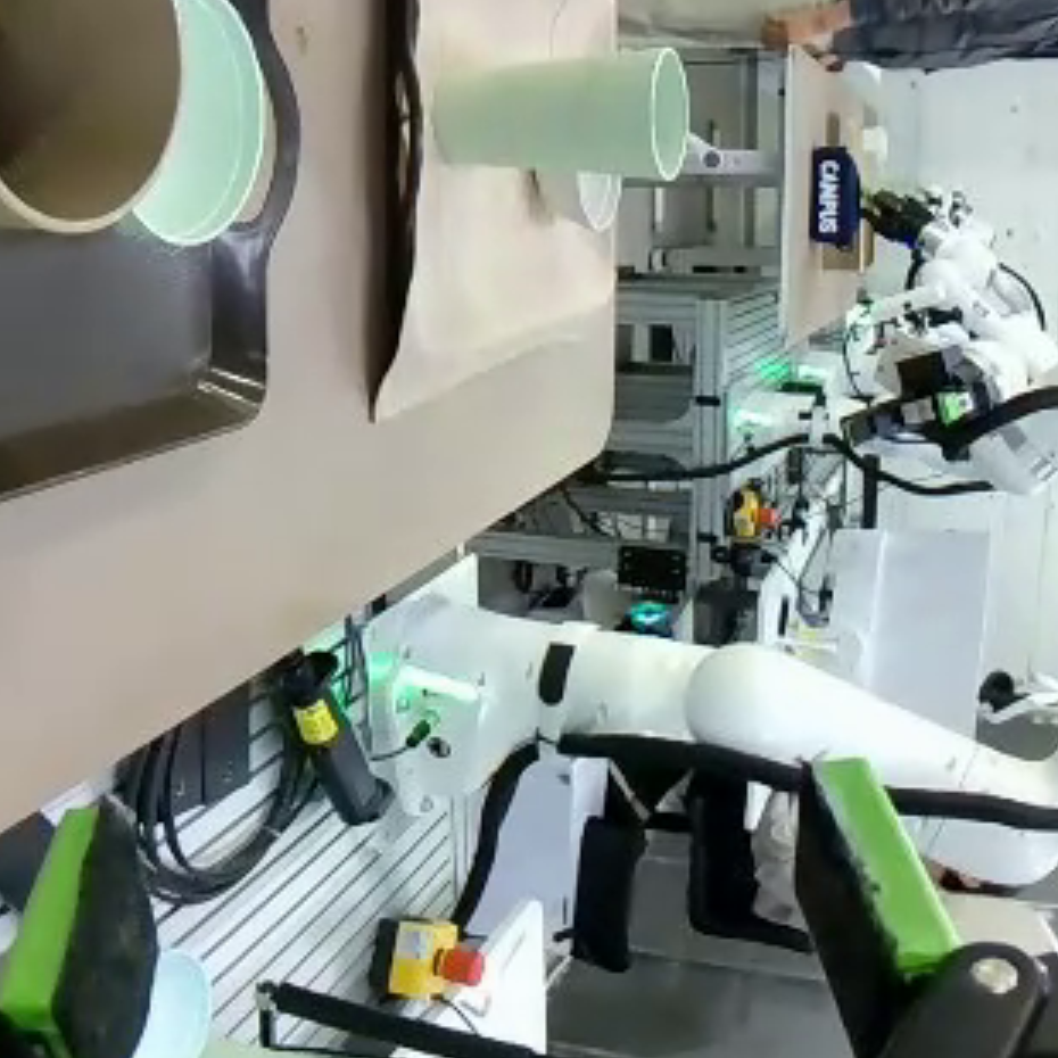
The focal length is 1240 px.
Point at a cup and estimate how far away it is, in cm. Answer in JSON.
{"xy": [609, 114], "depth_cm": 76.7}
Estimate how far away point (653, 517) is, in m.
3.018
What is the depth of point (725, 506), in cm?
256.8
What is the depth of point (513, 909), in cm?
135.5
